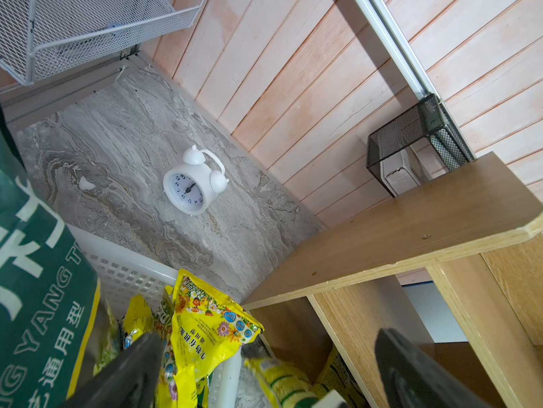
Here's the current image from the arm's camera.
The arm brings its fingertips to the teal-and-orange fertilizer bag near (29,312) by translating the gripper 4.1 inches left, 0.2 inches up and 0.3 inches forward.
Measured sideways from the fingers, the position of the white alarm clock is 4.9 inches left.
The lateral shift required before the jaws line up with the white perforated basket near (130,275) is 6.1 inches left.
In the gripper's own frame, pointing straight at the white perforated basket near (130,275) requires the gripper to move down.
